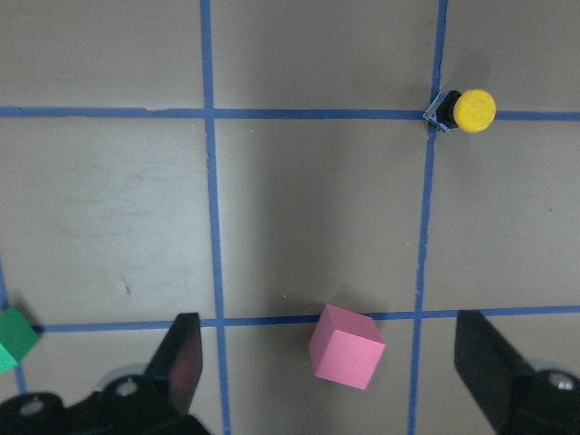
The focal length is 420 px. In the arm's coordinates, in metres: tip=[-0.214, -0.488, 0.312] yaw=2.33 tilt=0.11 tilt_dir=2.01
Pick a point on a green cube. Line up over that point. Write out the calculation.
Green cube: at (19, 337)
Going straight down, the gripper lands at: (285, 184)
Offset right in the picture: about -0.292 m
Offset up in the picture: about -0.154 m
Picture right, in the arm's axes = (cos(yaw), sin(yaw)) = (cos(2.33), sin(2.33)) = (-0.688, 0.725)
Picture up, in the arm's axes = (-sin(yaw), cos(yaw)) = (-0.725, -0.688)
Move = offset right * picture right + offset up * picture up = -0.292 * (-0.688, 0.725) + (-0.154) * (-0.725, -0.688) = (0.313, -0.106) m
New position = tip + move = (-0.214, -0.488) + (0.313, -0.106) = (0.099, -0.594) m
Length of the move = sqrt(0.313^2 + (-0.106)^2) = 0.330 m
Lined up already (within 0.02 m)? 0.330 >= 0.02, so no
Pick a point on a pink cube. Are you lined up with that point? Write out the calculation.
Pink cube: at (347, 344)
Going straight down, the gripper lands at: (285, 184)
Offset right in the picture: about 0.058 m
Offset up in the picture: about -0.164 m
Picture right, in the arm's axes = (cos(yaw), sin(yaw)) = (cos(2.33), sin(2.33)) = (-0.688, 0.725)
Picture up, in the arm's axes = (-sin(yaw), cos(yaw)) = (-0.725, -0.688)
Move = offset right * picture right + offset up * picture up = 0.058 * (-0.688, 0.725) + (-0.164) * (-0.725, -0.688) = (0.079, 0.155) m
New position = tip + move = (-0.214, -0.488) + (0.079, 0.155) = (-0.135, -0.333) m
Length of the move = sqrt(0.079^2 + 0.155^2) = 0.174 m
Lined up (within 0.02 m)? 0.174 >= 0.02, so no
